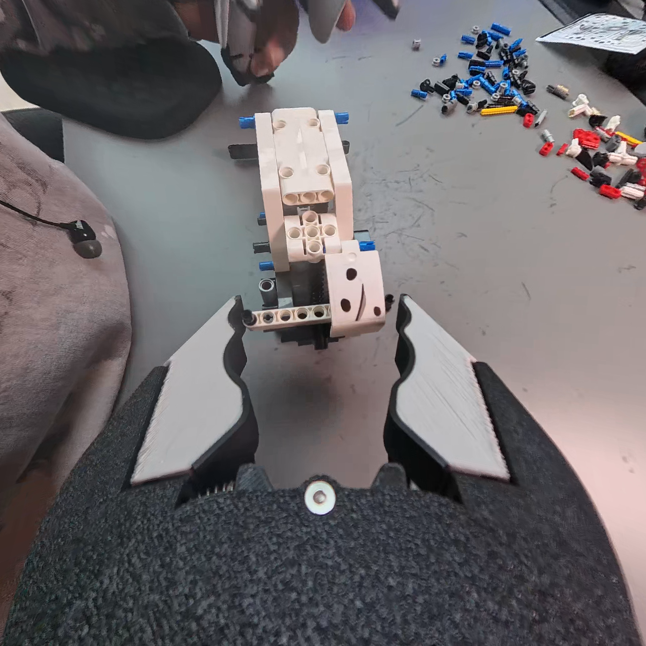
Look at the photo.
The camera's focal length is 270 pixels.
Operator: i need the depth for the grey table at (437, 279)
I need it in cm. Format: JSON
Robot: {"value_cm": 21.0}
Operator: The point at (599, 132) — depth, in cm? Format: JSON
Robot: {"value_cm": 27.2}
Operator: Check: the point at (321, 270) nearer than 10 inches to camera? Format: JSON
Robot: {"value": true}
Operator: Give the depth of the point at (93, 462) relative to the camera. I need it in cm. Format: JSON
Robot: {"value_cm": 6.1}
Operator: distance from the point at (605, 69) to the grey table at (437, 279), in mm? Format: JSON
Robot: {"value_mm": 370}
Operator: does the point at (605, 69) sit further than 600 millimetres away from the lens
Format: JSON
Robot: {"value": false}
